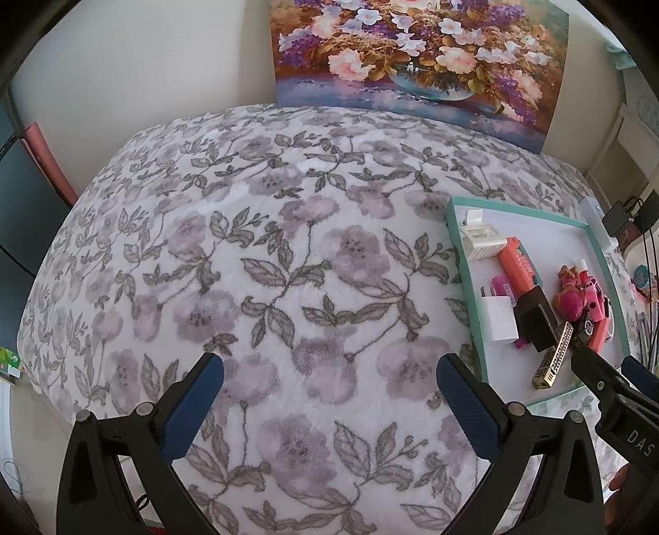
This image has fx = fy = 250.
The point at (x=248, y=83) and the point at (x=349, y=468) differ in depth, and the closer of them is the point at (x=349, y=468).
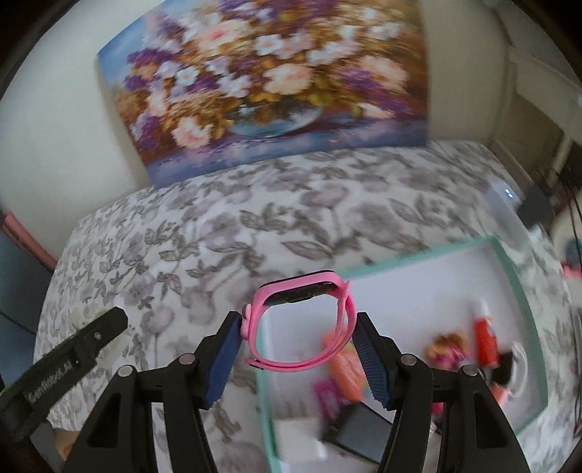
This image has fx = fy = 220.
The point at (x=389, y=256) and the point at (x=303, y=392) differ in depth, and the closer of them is the point at (x=303, y=392).
